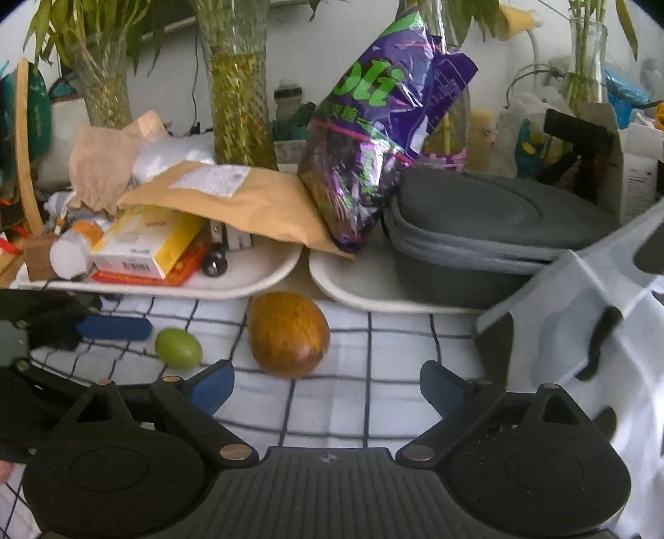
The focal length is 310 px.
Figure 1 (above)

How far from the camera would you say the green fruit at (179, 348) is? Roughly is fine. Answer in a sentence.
The green fruit at (179, 348) sits 185 millimetres from the camera.

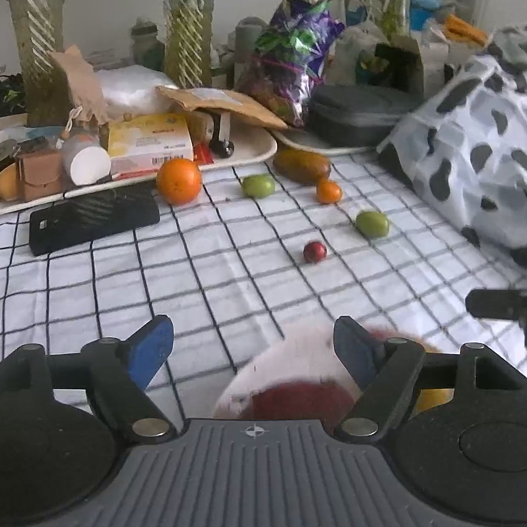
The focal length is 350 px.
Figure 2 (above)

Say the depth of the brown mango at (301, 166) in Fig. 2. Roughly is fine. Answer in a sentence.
The distance between the lens and the brown mango at (301, 166) in Fig. 2 is 431 millimetres.

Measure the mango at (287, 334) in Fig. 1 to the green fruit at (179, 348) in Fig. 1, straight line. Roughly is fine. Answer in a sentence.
A straight line from the mango at (287, 334) in Fig. 1 to the green fruit at (179, 348) in Fig. 1 would be 76 millimetres long.

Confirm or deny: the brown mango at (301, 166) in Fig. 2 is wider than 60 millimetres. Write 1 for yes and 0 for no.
0

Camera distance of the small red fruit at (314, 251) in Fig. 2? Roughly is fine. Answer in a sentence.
The distance between the lens and the small red fruit at (314, 251) in Fig. 2 is 331 millimetres.

